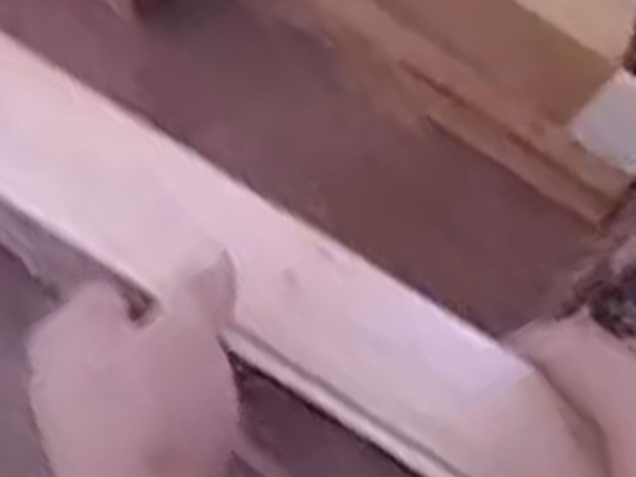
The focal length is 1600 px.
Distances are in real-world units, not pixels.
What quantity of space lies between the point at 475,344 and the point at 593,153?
0.103 meters

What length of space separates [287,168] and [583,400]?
189 mm

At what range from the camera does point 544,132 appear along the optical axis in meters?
0.675

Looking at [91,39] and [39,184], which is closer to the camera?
[39,184]

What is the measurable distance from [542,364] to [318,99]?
7.13 inches

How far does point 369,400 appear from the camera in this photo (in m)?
0.610

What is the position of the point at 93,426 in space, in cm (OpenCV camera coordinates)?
(-7.5, 6.3, 53.5)

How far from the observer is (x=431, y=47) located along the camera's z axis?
0.689 metres

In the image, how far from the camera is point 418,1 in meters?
0.690

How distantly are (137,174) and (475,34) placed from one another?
158mm

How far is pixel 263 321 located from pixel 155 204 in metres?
0.064

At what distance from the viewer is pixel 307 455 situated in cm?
67.7

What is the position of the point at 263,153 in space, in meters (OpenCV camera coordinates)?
(-0.024, -0.038, 0.726)

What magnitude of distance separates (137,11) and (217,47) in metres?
0.040

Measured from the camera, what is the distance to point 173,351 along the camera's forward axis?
1.815 ft

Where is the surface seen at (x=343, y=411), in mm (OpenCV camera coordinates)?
(9, 64, 609)

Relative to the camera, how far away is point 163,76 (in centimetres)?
72.8

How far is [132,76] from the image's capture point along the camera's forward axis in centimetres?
72.6

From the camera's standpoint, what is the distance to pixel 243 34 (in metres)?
0.737

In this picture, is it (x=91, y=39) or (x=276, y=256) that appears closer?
(x=276, y=256)

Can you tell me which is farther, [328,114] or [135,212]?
[328,114]
